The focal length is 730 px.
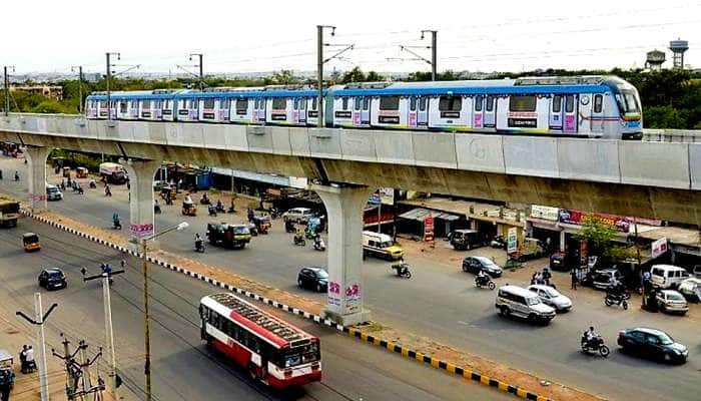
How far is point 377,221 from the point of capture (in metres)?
53.0

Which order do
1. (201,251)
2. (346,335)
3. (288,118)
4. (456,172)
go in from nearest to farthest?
(456,172)
(346,335)
(288,118)
(201,251)

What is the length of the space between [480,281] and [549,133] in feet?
47.5

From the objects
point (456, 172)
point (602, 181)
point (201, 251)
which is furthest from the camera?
point (201, 251)

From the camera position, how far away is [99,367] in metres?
25.2

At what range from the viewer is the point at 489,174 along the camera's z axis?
74.8ft

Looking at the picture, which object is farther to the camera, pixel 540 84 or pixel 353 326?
pixel 353 326

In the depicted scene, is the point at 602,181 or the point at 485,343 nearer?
the point at 602,181

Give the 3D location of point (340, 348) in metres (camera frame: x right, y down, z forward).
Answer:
(-0.35, 5.43, 26.80)

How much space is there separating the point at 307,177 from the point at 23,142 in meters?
37.6

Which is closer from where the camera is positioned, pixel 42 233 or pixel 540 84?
pixel 540 84

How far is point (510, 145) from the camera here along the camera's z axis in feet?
69.2

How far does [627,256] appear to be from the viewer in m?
38.7

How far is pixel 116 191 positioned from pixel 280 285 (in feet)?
140

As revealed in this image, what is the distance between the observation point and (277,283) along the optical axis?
3712 cm

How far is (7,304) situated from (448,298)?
2034 centimetres

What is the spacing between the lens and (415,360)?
2555 cm

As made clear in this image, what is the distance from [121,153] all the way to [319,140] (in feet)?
68.5

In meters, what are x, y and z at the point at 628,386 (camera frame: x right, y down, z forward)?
(8.96, 5.99, 23.50)

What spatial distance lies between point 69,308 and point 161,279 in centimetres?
592

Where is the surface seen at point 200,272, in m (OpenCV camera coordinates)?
(-7.98, 3.82, 38.84)

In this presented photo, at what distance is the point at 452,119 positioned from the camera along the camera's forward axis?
26672mm

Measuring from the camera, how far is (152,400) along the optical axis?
22.0 m
